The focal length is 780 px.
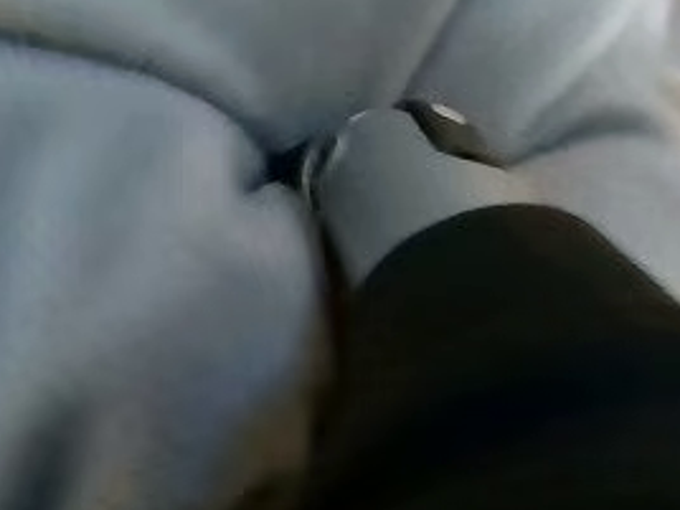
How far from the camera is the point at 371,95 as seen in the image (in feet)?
0.297

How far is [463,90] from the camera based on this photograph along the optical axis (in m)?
0.095

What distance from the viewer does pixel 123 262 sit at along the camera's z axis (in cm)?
6.4

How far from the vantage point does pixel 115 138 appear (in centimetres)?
6.6

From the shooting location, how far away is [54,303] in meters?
0.062

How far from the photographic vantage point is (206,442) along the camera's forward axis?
0.068 m

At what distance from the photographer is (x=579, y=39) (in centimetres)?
9.6
